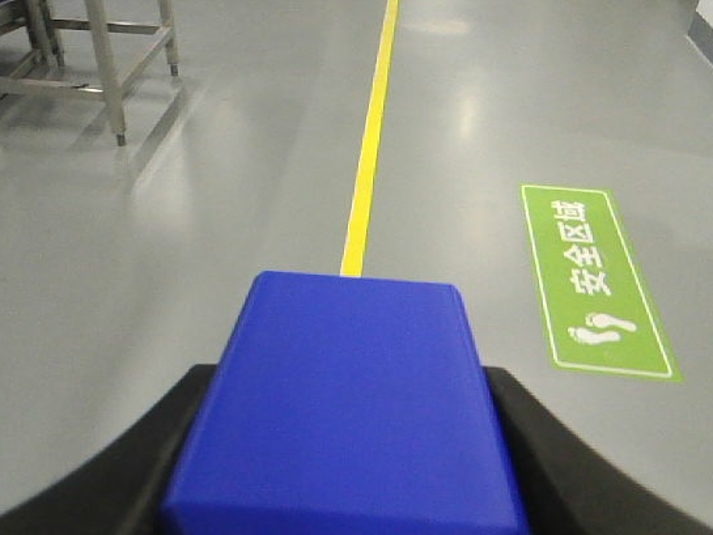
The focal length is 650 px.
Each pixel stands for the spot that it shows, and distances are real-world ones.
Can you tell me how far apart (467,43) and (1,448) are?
2499 millimetres

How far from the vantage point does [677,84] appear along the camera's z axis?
2711mm

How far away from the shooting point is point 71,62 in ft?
8.515

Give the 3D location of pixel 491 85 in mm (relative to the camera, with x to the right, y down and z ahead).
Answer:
(544, -737, 2612)

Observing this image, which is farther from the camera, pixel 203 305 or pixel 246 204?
pixel 246 204

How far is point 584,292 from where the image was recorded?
1670 mm

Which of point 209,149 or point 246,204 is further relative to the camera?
point 209,149

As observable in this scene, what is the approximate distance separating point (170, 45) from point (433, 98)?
1032 mm

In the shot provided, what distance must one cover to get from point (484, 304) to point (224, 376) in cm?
155.4

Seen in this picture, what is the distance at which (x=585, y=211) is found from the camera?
195.6 cm

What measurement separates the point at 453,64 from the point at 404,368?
2.837 m

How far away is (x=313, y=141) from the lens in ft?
7.219

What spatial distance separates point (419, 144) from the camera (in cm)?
222.0

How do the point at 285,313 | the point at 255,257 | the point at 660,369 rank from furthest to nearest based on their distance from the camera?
the point at 255,257 → the point at 660,369 → the point at 285,313

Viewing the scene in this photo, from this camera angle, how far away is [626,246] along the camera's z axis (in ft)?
6.003

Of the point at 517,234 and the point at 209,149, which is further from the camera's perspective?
the point at 209,149

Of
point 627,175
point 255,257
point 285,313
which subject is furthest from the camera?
point 627,175

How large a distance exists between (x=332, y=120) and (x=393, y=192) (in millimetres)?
497

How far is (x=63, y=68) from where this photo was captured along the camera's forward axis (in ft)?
8.332

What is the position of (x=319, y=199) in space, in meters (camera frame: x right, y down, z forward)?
(-0.111, -0.205, 1.935)

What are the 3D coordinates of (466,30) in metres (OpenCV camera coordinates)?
(0.523, -1.133, 3.079)

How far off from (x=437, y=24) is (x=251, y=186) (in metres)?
1.659

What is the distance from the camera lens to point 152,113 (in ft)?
7.550
